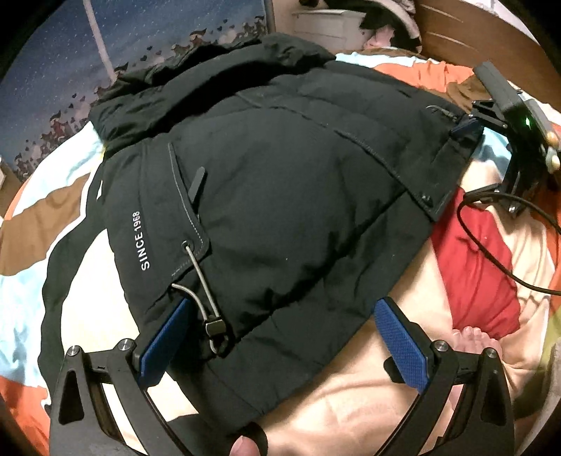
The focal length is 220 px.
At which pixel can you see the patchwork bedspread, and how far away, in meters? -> (x=350, y=403), 0.103 m
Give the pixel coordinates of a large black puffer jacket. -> (x=280, y=196)
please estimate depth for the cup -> The camera can't see the cup from here.
